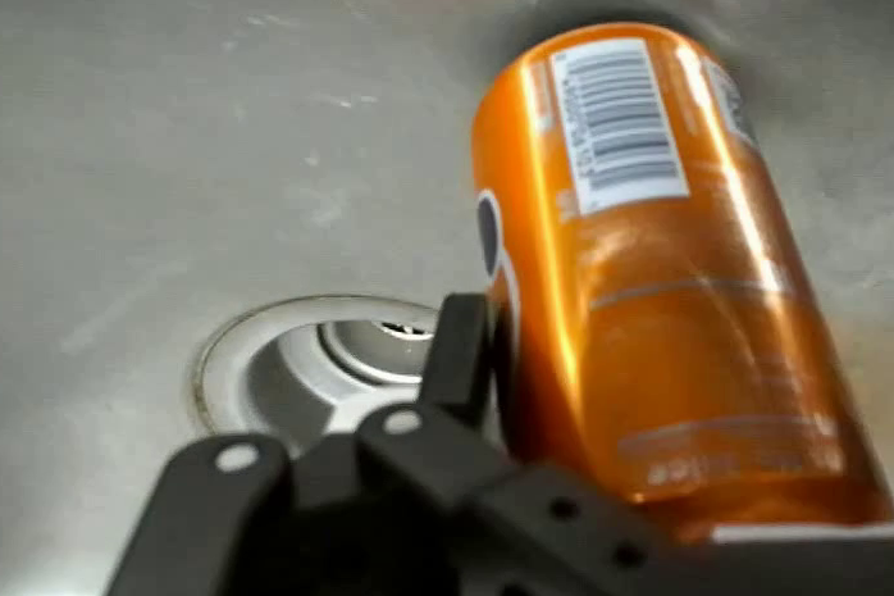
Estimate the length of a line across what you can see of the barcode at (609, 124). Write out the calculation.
Actual span: about 1.7 cm
Opposite edges: (565, 133), (664, 114)
Span in the image = sqrt((664 - 565)^2 + (133 - 114)^2) = 101 px
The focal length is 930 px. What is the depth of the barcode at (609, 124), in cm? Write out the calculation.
Distance from the camera = focal length * actual span / span in the image = 930 * 1.7 / 101 = 15.7 cm
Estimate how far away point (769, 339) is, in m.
0.13
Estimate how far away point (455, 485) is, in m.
0.10
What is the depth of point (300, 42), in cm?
19.7
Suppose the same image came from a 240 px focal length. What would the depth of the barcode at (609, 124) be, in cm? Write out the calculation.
Distance from the camera = focal length * actual span / span in the image = 240 * 1.7 / 101 = 4.0 cm
